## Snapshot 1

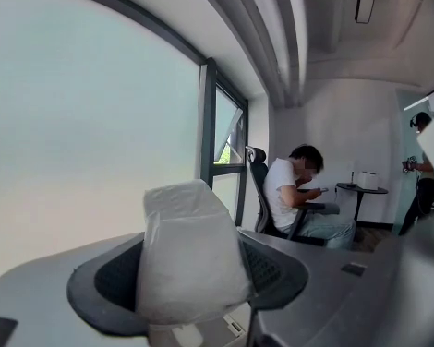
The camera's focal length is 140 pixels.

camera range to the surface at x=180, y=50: 711 mm.
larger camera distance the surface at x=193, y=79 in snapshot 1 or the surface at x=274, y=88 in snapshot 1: The surface at x=274, y=88 in snapshot 1.
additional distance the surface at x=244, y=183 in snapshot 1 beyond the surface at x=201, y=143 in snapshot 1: 817 mm.
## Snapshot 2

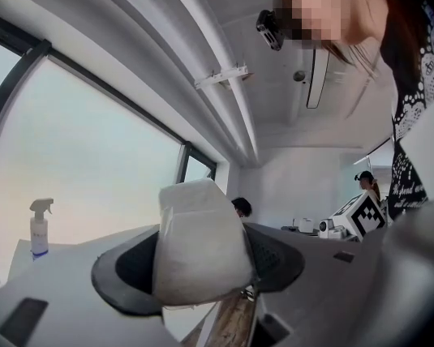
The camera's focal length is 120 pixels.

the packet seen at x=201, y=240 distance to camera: 90 mm.
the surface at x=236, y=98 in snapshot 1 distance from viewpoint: 1415 mm.
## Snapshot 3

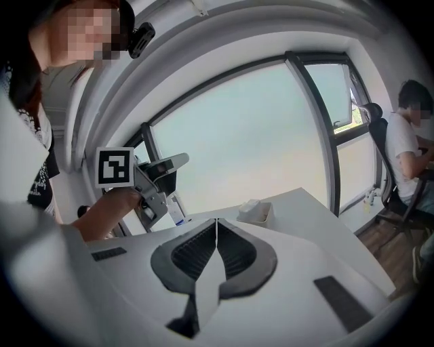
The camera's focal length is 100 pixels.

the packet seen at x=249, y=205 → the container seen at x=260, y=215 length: 71 mm.
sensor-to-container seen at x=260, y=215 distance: 378 mm.
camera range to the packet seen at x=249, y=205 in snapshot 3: 370 mm.
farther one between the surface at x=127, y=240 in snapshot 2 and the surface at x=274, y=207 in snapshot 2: The surface at x=274, y=207 in snapshot 2.
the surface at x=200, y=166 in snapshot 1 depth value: 987 mm.
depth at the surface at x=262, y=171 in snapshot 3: 864 mm.
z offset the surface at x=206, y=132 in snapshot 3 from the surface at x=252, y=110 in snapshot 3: 135 mm.
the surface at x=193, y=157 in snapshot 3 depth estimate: 994 mm.
